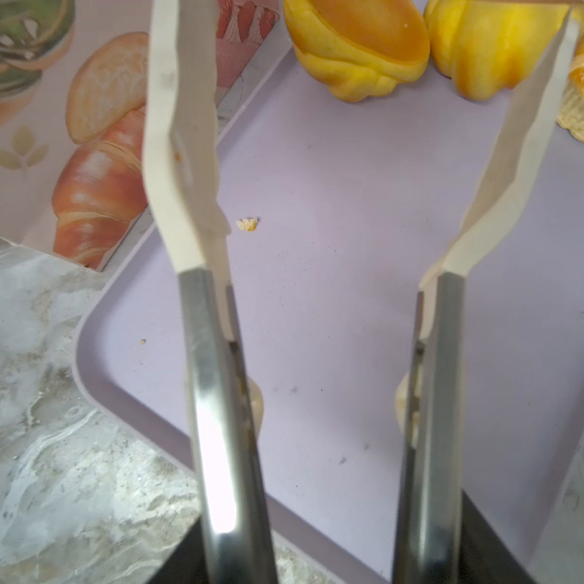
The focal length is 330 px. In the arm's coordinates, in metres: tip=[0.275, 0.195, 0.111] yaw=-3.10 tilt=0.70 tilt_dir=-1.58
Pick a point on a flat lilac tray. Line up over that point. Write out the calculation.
Flat lilac tray: pixel (335, 263)
Going straight down, the gripper lands at: (329, 424)
Gap right in the image ≈ 0.004 m
Gap up in the image ≈ 0.089 m
Image right, in the arm's axes = (cos(yaw), sin(yaw)) = (cos(-3.10), sin(-3.10)) = (-0.999, -0.042)
Image up, in the arm's axes = (-sin(yaw), cos(yaw)) = (0.042, -0.999)
Move = gap right · image right + gap up · image up = 0.004 · (-0.999, -0.042) + 0.089 · (0.042, -0.999) = (0.000, -0.089) m
Target = tip + move = (0.275, 0.195) + (0.000, -0.089) = (0.275, 0.106) m
Length of the move = √(0.000² + (-0.089)²) = 0.089 m
Lined up to begin with (within 0.02 m)? 0.089 ≥ 0.02, so no
